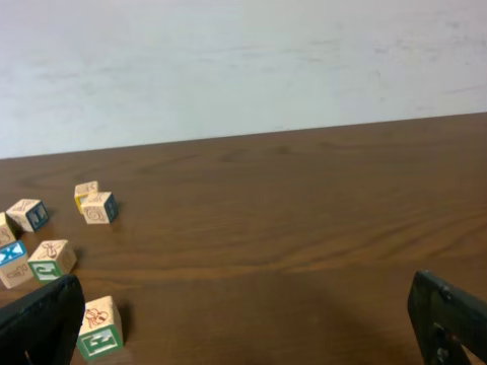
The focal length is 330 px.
Q1. If the red drawing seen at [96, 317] and the blue-faced cube seen at [9, 258] swapped places, which way would the red drawing have to move across the image, left or right?
A1. Left.

Q2. If the robot finishes with the blue-faced cube seen at [9, 258] and moves on to the red drawing, is its sideways motion in the image to the right or left?
A2. Right.

